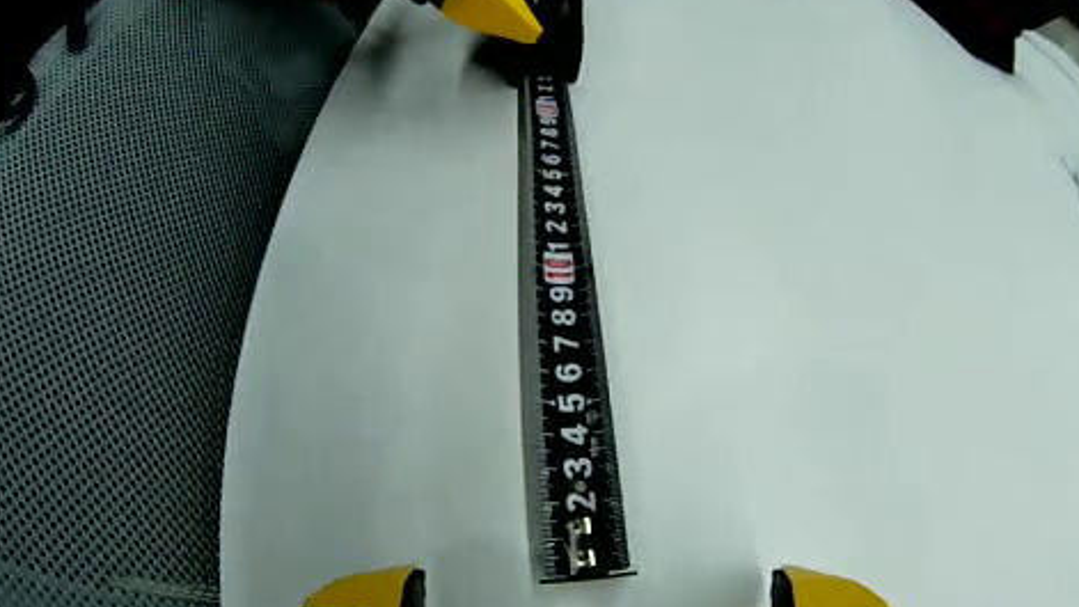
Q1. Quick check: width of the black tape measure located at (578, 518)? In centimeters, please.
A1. 2.5 cm

